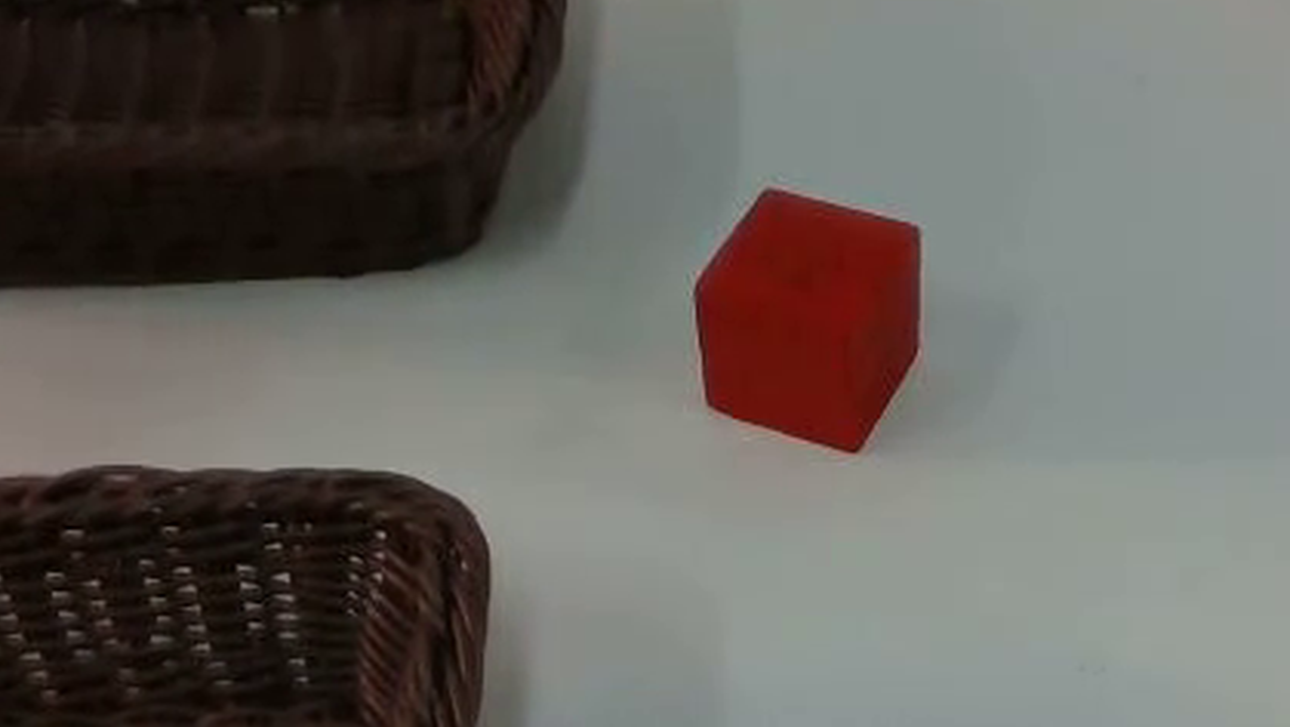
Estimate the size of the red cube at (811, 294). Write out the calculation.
Actual span ≈ 6.5 cm
Edge pixels: (777, 430), (834, 209)
Apparent span = √((834 − 777)² + (430 − 209)²) = 228 px
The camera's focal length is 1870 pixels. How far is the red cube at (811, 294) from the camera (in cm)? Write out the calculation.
Depth = focal length × actual span ÷ apparent span = 1870 × 6.5 ÷ 228 = 53.3 cm
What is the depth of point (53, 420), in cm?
56.3
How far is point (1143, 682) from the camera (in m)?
0.48
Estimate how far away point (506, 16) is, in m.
0.60
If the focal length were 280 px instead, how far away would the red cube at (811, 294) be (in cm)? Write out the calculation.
Depth = focal length × actual span ÷ apparent span = 280 × 6.5 ÷ 228 = 8.0 cm
